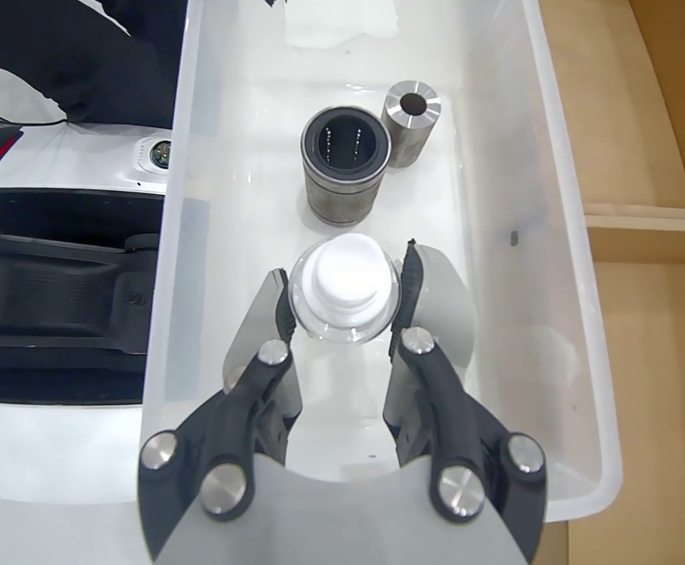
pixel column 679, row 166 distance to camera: 10.0 inches
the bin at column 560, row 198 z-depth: 5.8 inches
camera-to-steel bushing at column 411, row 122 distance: 7.8 inches
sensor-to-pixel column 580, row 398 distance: 5.4 inches
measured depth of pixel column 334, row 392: 8.7 inches
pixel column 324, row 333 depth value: 4.2 inches
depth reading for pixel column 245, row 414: 2.9 inches
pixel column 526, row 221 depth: 6.8 inches
